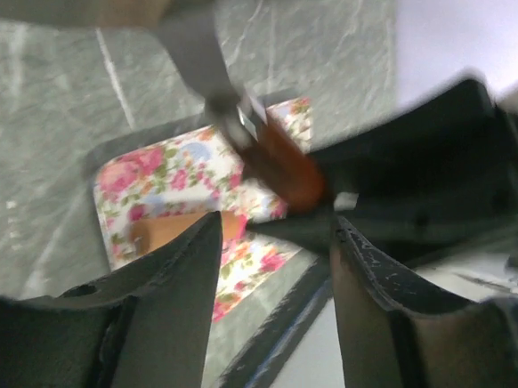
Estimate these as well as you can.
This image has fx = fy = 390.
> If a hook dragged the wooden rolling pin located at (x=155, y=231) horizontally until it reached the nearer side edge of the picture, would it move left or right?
Left
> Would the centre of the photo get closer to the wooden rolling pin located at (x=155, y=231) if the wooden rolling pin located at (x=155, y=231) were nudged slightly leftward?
No
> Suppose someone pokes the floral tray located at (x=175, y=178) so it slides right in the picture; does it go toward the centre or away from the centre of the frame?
Toward the centre
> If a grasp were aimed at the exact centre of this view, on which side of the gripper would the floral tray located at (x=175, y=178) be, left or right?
Left
